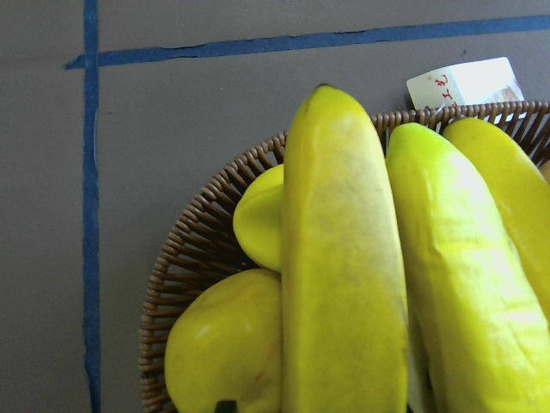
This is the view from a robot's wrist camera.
What's the distance to the spot at 326,358 from the camera position? Reply in plain English.
The spot at 326,358 sits about 10.4 cm away.
Estimate the distance that separates the spot at 83,247 and the spot at 58,218. Reply in plain English.
About 2.5 cm apart.
So is the spot at 486,397 further from the camera than 20 cm, would you say?
Nope
At what distance from the camera does the spot at 100,117 appear? Reply in plain English.
Looks like 25.6 cm.
Checking: how far is the spot at 58,218 from my camera right now? Reply in plain English.
Depth: 24.7 cm.
How far from the camera would you say the spot at 64,340 is? Reply in plain English.
Around 23.7 cm.
